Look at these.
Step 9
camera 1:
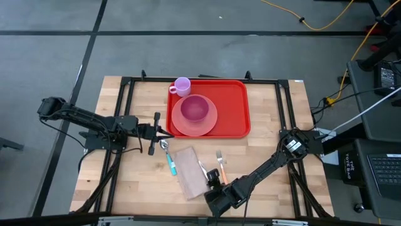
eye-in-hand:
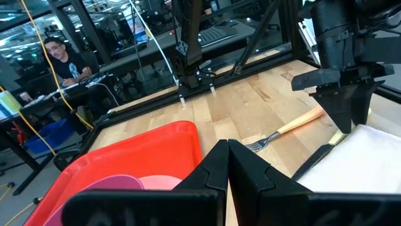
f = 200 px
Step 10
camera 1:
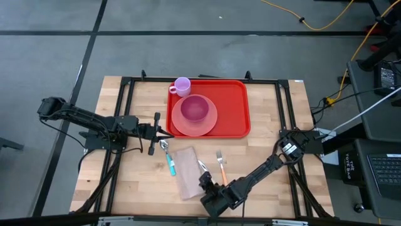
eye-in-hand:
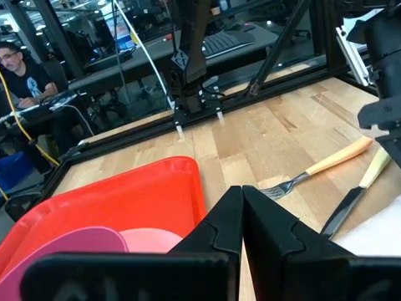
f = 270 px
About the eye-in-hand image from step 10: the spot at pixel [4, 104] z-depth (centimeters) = 206
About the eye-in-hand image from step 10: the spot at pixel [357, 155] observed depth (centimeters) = 39
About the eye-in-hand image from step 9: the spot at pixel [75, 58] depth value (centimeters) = 258
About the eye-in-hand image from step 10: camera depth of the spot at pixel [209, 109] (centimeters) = 67
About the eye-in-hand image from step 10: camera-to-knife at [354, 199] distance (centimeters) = 32
